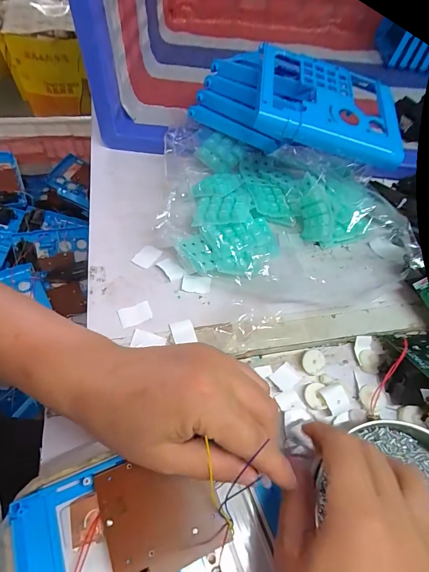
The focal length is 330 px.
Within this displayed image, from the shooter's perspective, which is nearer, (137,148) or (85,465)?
(85,465)

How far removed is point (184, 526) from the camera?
0.208 m

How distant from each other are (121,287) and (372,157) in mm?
297

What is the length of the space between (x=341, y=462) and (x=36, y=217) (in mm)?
781

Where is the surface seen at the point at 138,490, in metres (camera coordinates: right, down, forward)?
(-0.050, 0.135, 0.215)

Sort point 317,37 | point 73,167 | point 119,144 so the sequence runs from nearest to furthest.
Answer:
point 119,144, point 317,37, point 73,167

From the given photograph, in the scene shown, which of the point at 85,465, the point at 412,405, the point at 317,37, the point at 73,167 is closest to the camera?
the point at 85,465

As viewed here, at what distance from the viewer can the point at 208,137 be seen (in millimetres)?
413

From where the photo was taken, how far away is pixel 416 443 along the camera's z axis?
0.273m

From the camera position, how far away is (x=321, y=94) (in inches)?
14.03

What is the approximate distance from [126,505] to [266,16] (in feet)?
2.749

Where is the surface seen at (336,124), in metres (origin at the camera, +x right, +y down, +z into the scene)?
(0.127, -0.167, 0.338)

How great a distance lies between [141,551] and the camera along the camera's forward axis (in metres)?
0.200

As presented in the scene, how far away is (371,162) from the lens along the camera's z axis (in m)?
0.352

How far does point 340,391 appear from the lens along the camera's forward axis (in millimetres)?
288

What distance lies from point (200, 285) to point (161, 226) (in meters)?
0.071

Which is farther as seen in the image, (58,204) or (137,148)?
(58,204)

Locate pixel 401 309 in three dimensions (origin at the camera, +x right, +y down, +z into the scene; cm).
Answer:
(19.5, 2.5, 34.0)

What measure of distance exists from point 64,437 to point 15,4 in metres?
1.458

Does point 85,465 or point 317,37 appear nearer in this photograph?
point 85,465

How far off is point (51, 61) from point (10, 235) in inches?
34.03

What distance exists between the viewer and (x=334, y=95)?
1.191 feet

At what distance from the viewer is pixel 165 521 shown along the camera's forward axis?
0.685 ft
